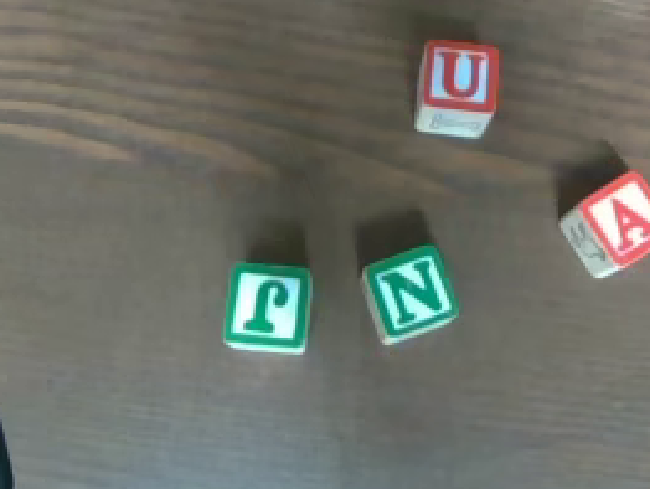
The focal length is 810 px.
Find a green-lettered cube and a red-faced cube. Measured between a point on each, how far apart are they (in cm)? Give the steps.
Green-lettered cube: pixel (269, 296), depth ≈ 30.2 cm
Red-faced cube: pixel (616, 227), depth ≈ 31.6 cm
Offset in the image plane ≈ 13.7 cm
Depth offset = 31.6 − 30.2 = 1.4 cm
Straight-line distance = √(offset in the image plane² + depth offset²) = √(13.7² + 1.4²) = 13.8 cm
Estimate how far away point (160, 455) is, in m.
0.31
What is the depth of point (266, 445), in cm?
31.6
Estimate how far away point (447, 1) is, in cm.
37.6
